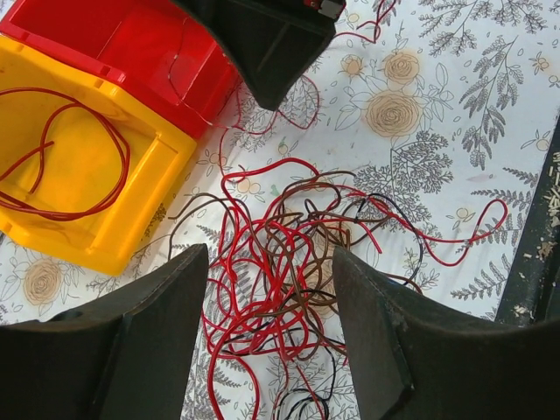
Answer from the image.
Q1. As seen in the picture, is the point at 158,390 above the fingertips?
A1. No

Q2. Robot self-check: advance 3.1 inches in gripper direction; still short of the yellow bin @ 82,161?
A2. Yes

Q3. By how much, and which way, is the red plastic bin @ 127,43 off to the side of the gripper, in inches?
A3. Left: 6 inches

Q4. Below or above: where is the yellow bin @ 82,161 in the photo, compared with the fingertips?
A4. Above

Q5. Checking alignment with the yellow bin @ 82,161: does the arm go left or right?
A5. Left

